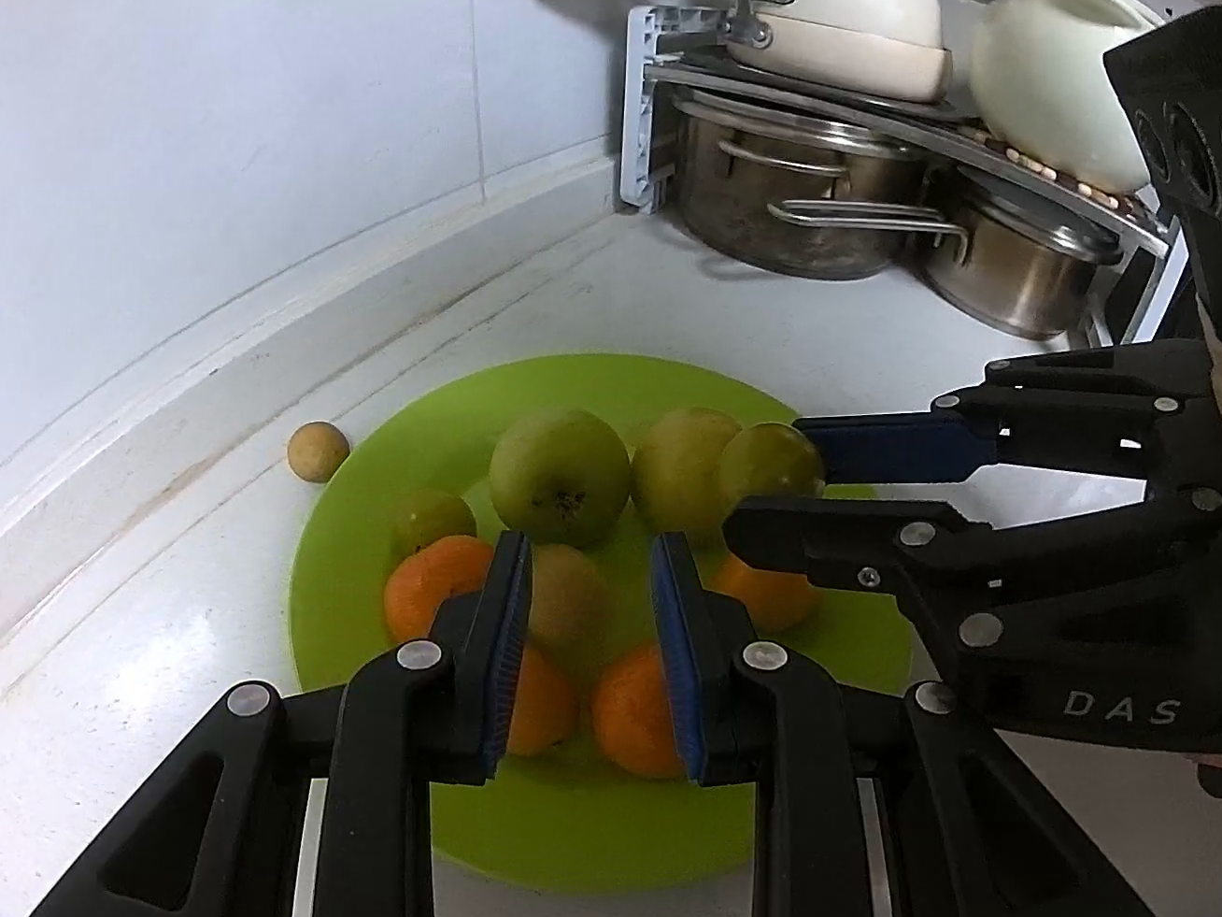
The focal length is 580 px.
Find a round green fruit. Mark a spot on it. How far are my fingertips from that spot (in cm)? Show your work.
Where the fingertips would meet: at (590, 552), depth ≈ 13.1 cm
Round green fruit: at (772, 460), depth ≈ 13.4 cm
Ahead = object depth − fingertip depth = 13.4 − 13.1 = 0.3 cm
Right of the fingertips ≈ 4.4 cm
Down from the fingertips ≈ -2.1 cm
Straight-line distance = √(ahead² + right² + down²) = √(0.3² + 4.4² + (-2.1)²) = 4.9 cm
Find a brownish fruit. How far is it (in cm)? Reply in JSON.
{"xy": [566, 600], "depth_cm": 16.6}
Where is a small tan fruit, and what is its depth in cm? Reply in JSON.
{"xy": [319, 452], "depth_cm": 22.1}
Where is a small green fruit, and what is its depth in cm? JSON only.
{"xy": [431, 521], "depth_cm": 18.9}
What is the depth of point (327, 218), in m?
0.26
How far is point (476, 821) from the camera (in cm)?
12.3
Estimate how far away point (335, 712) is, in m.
0.07
